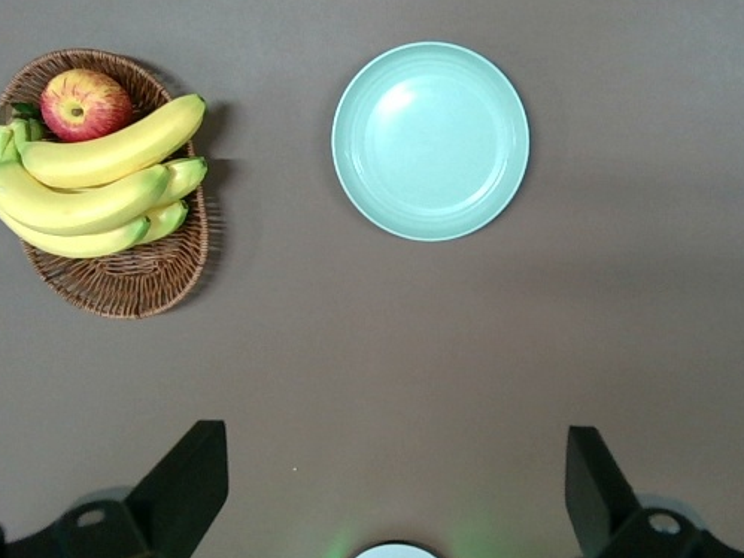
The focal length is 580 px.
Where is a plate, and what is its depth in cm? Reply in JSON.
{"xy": [431, 129], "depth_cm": 59.8}
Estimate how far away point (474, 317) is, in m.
0.65
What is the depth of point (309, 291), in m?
0.65
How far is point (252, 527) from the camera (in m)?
0.72
